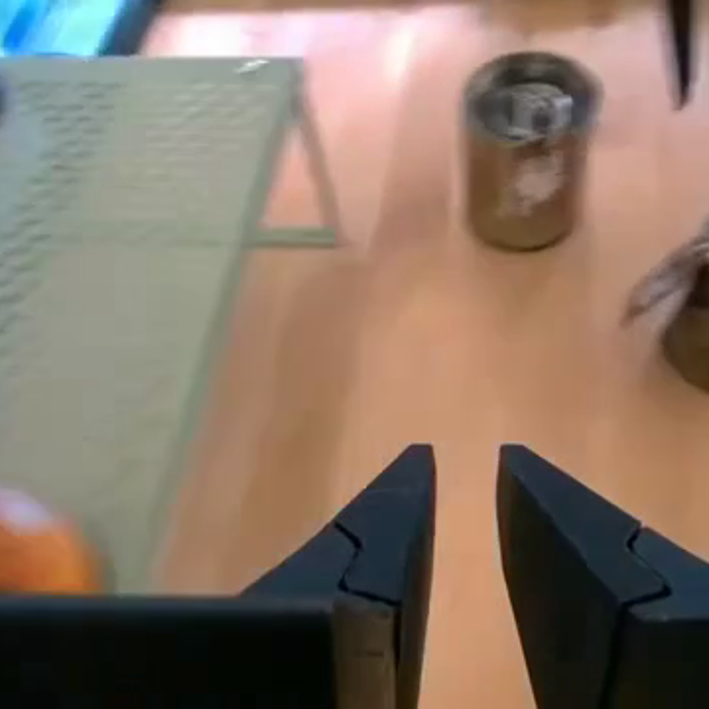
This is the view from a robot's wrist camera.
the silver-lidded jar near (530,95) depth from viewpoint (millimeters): 346
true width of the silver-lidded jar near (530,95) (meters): 0.063
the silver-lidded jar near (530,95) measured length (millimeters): 112
